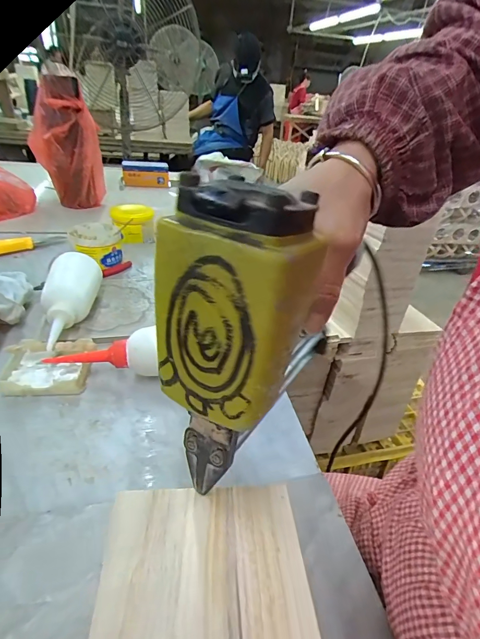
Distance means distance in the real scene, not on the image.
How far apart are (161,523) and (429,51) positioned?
0.34m

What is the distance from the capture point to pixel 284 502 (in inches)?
8.70

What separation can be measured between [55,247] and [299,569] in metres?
0.65

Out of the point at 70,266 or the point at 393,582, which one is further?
the point at 70,266

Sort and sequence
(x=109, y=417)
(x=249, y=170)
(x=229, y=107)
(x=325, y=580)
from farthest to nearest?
(x=229, y=107) → (x=249, y=170) → (x=109, y=417) → (x=325, y=580)

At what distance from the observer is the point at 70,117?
762 mm

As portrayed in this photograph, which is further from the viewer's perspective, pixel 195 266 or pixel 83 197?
pixel 83 197

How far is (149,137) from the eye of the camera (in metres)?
1.74

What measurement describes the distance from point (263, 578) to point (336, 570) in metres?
0.09

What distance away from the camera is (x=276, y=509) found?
217 mm

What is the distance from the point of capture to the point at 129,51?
1256mm

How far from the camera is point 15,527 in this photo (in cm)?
25.6

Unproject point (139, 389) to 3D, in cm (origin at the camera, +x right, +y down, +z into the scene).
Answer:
(-10.5, 7.2, 38.7)

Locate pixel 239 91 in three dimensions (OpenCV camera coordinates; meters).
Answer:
(-0.005, -1.469, 2.406)

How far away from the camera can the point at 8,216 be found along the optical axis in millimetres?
770

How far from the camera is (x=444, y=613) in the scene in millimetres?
184

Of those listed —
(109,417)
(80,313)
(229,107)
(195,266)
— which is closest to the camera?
(195,266)

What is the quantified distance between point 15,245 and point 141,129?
4.055ft

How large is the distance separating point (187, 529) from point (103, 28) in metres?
1.57

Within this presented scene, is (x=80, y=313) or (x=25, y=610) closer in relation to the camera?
(x=25, y=610)

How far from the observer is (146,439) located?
1.105 feet

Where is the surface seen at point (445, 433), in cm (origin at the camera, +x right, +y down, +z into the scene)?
(7.2, 4.0, 13.1)

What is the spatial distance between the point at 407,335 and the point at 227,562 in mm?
600
